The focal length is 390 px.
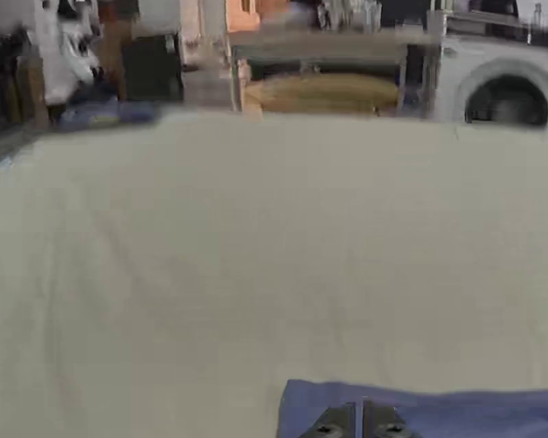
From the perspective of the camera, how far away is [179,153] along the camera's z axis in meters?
0.726

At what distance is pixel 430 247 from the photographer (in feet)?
1.408

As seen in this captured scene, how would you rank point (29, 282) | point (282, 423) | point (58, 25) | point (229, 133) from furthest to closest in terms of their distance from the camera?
point (58, 25)
point (229, 133)
point (29, 282)
point (282, 423)

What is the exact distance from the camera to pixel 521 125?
51.42 inches

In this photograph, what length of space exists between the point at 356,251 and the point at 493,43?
1197 mm

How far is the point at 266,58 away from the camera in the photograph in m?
1.607

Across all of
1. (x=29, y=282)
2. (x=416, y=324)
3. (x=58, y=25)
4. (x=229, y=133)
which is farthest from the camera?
(x=58, y=25)

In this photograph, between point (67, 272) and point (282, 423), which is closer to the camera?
point (282, 423)

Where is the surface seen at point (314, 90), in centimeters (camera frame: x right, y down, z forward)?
(18.4, -63.8, 185.9)

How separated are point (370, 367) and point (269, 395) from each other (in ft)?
0.279

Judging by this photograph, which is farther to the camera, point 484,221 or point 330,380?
point 484,221

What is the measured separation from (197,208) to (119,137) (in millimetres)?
427

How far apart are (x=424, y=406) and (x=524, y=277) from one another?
0.711ft

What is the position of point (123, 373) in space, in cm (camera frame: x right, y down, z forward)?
(-13.2, 12.7, 30.2)

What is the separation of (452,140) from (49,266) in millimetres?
757

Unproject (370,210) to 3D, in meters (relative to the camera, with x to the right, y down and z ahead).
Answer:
(0.129, -0.012, 0.513)

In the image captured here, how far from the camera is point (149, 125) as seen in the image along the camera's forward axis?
35.53 inches

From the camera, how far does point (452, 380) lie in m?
0.274

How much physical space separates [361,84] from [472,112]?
70.9 centimetres

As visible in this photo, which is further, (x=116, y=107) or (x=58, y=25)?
(x=58, y=25)

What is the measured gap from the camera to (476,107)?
1322 mm

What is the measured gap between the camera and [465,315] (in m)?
0.333

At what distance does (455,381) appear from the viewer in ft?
0.895
